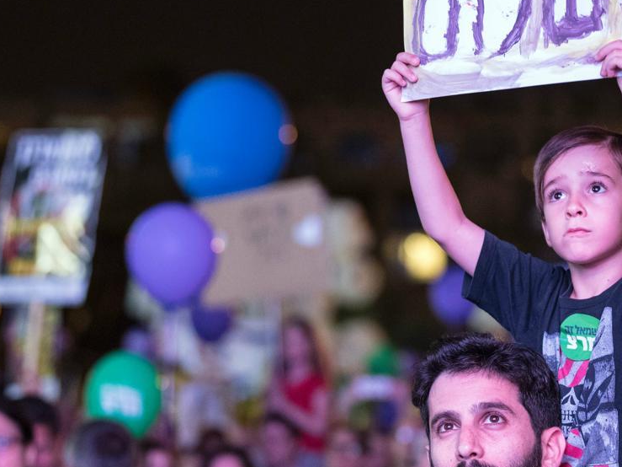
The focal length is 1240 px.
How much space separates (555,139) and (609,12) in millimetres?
302

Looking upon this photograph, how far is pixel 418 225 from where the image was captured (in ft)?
150

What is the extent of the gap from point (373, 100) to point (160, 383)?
41.3m

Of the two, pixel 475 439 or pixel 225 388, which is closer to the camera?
pixel 475 439

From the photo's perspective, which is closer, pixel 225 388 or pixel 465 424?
pixel 465 424

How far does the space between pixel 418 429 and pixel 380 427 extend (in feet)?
9.10

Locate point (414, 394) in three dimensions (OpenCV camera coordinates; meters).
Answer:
(0.21, 0.33, 2.57)

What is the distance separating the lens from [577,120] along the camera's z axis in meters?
45.8

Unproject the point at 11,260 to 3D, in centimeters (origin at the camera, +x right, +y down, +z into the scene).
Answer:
(-203, 18, 849)

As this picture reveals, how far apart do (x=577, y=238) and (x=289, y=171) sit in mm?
43012

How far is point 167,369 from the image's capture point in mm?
8826

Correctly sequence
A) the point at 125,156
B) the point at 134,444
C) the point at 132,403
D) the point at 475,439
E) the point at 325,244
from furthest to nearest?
the point at 125,156
the point at 325,244
the point at 132,403
the point at 134,444
the point at 475,439

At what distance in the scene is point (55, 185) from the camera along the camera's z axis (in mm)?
8730

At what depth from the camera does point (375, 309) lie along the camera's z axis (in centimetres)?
3602

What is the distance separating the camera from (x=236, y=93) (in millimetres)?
10036

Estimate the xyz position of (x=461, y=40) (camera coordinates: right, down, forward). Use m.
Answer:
(0.34, -0.43, 2.76)

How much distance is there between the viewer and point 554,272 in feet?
9.32

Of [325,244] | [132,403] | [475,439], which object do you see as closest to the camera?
[475,439]

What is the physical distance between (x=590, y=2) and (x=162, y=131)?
3729 centimetres

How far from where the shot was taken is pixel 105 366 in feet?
25.2

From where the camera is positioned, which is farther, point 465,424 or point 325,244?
point 325,244

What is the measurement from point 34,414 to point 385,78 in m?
3.11

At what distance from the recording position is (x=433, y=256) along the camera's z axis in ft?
124
